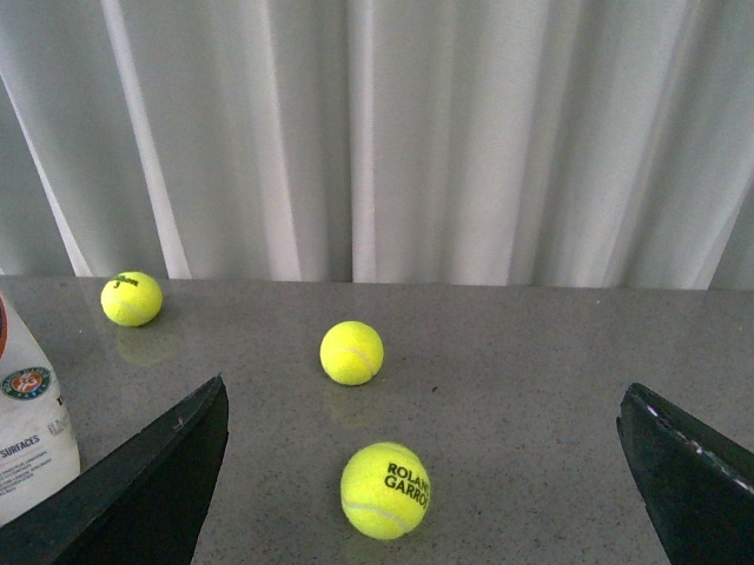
Question: How does the arm need to move the fingertips, in the gripper frame, to reach the ball at 385,491? Use cm. Leave out the unit. Use signs: + is left and up and forward.
Answer: 0.3, -22.0, 13.8

Question: How far is the fingertip position from the round logo at 27,383? Use cm. Leave out the unit.
Answer: 33.9

